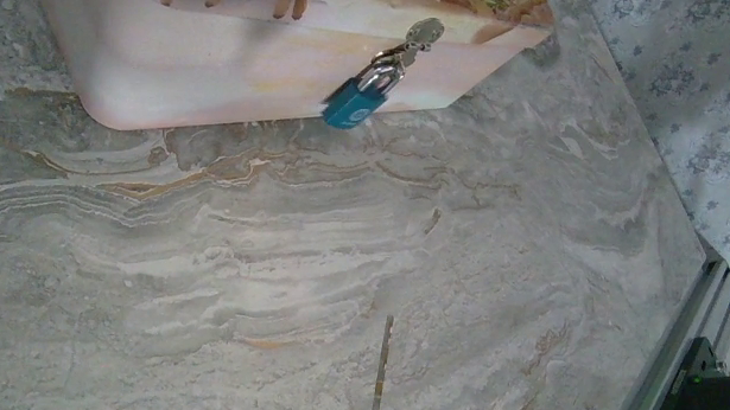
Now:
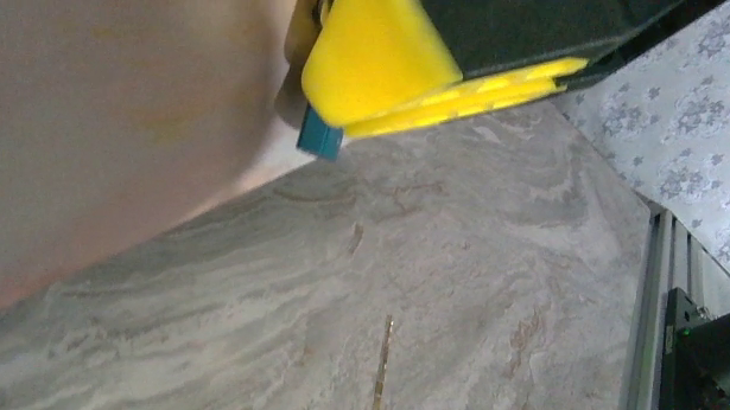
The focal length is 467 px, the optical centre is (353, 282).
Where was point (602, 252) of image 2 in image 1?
[644, 286]
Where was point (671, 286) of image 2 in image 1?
[699, 334]
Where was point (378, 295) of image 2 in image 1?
[438, 275]
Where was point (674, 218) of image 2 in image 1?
[728, 270]
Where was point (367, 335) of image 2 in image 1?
[421, 307]
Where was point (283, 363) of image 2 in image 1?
[353, 312]
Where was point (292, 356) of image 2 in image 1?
[361, 308]
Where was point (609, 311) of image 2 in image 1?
[632, 341]
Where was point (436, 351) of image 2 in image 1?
[472, 335]
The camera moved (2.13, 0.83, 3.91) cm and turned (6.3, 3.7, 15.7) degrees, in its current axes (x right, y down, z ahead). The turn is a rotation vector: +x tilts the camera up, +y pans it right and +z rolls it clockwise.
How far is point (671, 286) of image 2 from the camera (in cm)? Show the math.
In image 1: (699, 334)
Lens distortion: small
With the camera's turn undone = (699, 334) rotated by (-6.3, -3.7, -15.7) degrees = (665, 294)
Parallax in y = 294 - 286 = 8 px, too small to triangulate
Depth by eye ≈ 45.8 cm
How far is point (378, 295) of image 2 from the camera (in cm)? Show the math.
In image 1: (438, 275)
Lens distortion: small
With the camera's turn undone = (438, 275) rotated by (-6.3, -3.7, -15.7) degrees = (410, 307)
Parallax in x = 410 - 378 = 32 px
Pixels from centre = 410 - 353 = 57 px
Depth = (focal length × move right - pixels from centre × move ahead) / parallax = (467 × 2.13 - 57 × 3.91) / 32 = (994.71 - 222.87) / 32 = 771.84 / 32 = 24.1 cm
